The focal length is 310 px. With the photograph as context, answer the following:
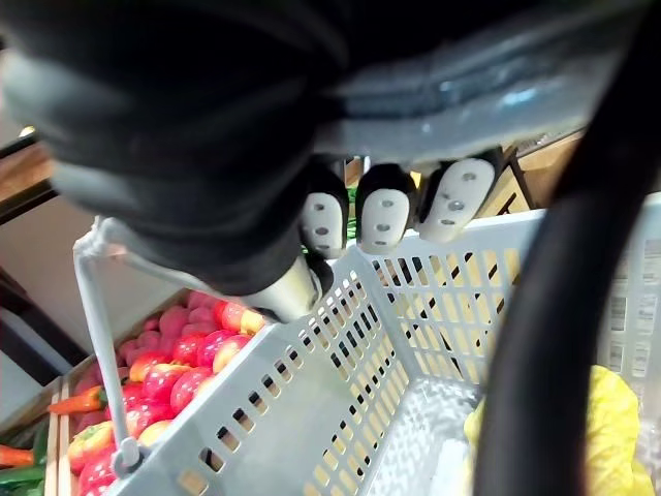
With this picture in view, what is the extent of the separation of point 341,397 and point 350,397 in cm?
1.2

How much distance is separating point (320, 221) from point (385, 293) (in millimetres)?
229

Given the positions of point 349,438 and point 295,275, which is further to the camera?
point 349,438

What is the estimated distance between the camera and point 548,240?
0.202ft

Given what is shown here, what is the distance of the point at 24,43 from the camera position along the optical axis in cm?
4.1

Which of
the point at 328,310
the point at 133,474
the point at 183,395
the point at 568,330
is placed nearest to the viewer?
the point at 568,330

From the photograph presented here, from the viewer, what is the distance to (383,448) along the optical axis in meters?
0.329

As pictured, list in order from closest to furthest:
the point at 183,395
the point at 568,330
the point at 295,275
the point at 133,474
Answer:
the point at 568,330, the point at 295,275, the point at 133,474, the point at 183,395

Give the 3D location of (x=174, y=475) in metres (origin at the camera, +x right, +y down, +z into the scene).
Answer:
(-0.092, 0.133, 0.192)

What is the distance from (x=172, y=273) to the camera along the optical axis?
0.316ft

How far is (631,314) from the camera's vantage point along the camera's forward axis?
0.695 ft

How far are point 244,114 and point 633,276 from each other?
26.1cm

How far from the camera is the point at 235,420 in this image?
229 millimetres

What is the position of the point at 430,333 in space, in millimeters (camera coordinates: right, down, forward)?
(114, 77, 331)

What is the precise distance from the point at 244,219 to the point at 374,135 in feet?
0.107

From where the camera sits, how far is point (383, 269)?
11.81 inches

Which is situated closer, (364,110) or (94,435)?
(364,110)

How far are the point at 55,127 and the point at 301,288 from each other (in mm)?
72

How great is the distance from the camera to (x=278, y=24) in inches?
1.89

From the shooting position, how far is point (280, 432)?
0.830 ft

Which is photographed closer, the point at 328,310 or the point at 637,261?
the point at 637,261

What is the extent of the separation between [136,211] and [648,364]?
12.90 inches

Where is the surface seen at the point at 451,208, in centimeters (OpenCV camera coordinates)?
(4.3, -1.7, 10.4)
